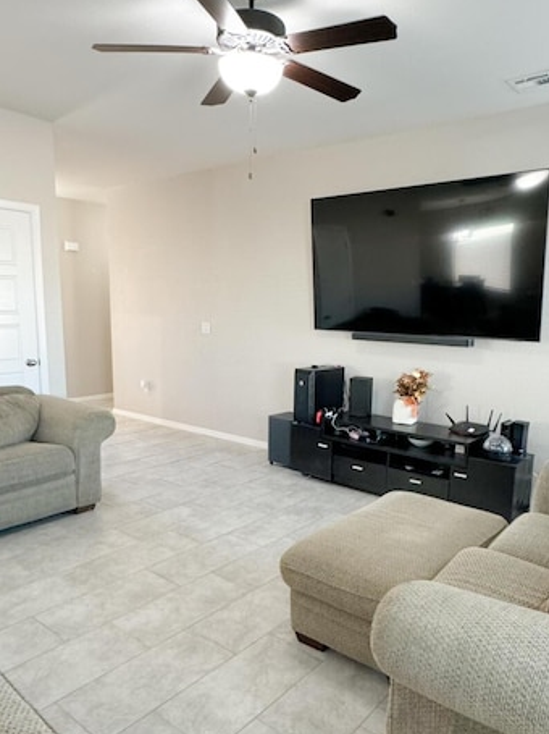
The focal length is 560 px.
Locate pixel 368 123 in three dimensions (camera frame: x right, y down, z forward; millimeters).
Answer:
(689, -1718, 4051)

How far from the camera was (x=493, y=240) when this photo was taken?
12.0ft

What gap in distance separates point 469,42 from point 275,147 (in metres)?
2.19

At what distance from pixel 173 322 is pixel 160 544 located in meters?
3.26

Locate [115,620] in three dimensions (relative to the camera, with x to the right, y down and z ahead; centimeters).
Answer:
(-68, 110, 241)

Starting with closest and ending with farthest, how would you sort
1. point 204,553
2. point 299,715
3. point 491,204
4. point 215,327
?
point 299,715 < point 204,553 < point 491,204 < point 215,327

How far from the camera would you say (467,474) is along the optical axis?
11.4 feet

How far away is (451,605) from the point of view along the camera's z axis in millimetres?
1251

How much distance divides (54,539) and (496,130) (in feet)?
12.5

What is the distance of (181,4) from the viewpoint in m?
2.60

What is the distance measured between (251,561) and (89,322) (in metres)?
5.12

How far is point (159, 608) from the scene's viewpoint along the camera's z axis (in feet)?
8.19

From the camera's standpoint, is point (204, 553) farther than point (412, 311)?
No

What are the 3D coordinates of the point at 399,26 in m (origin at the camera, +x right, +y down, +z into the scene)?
(0.60, -1.60, 2.70)

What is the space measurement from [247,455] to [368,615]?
329 cm

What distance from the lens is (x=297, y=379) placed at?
14.7 feet

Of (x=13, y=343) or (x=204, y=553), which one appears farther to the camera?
(x=13, y=343)

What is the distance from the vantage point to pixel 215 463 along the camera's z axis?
4843 mm

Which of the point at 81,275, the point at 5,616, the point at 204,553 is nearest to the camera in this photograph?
the point at 5,616

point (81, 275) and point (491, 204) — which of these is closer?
point (491, 204)

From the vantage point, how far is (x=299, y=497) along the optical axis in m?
3.96

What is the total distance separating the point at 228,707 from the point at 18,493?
6.66ft

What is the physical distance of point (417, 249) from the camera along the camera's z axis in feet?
13.1
